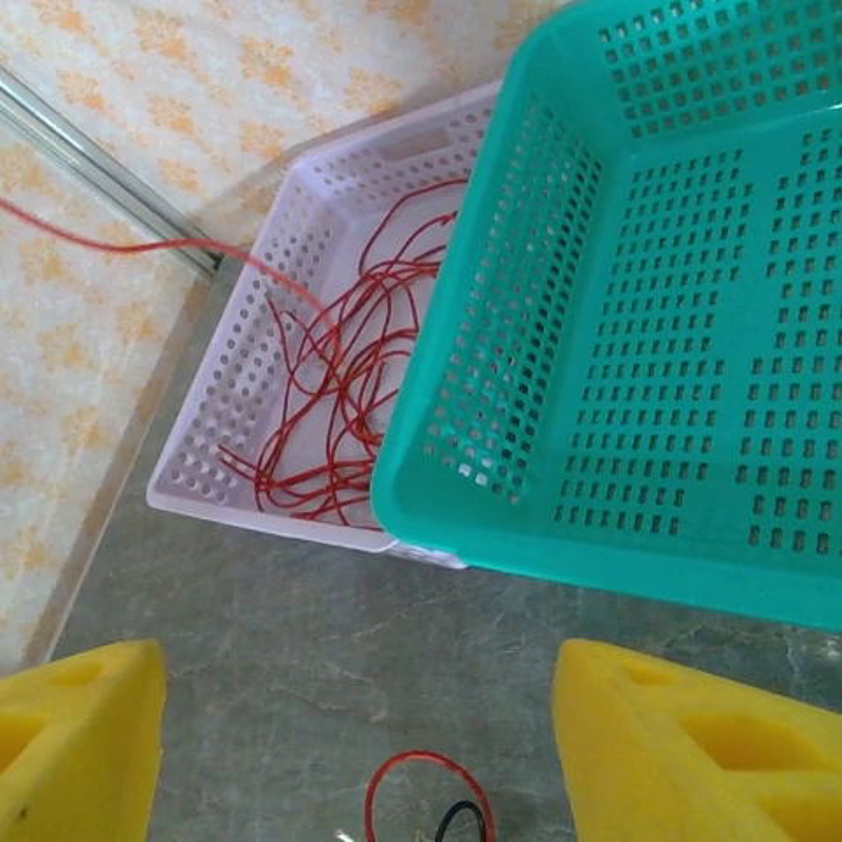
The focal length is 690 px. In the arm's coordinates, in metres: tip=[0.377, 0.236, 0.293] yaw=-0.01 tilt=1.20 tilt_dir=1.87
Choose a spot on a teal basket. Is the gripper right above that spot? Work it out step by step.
Teal basket: at (656, 399)
Going straight down, the gripper lands at: (790, 834)
Offset right in the picture ≈ 0.006 m (as if seen from straight overhead; perspective puts the point's pixel left of the landing spot)
Offset up in the picture ≈ 0.206 m
Picture right, in the arm's axes = (cos(yaw), sin(yaw)) = (cos(-0.01), sin(-0.01)) = (1.000, -0.010)
Picture up, in the arm's axes = (-sin(yaw), cos(yaw)) = (0.010, 1.000)
Move = offset right * picture right + offset up * picture up = 0.006 * (1.000, -0.010) + 0.206 * (0.010, 1.000) = (0.008, 0.206) m
New position = tip + move = (0.377, 0.236) + (0.008, 0.206) = (0.385, 0.442) m
Distance to move = sqrt(0.008^2 + 0.206^2) = 0.206 m
Lined up (within 0.02 m)? 0.206 >= 0.02, so no
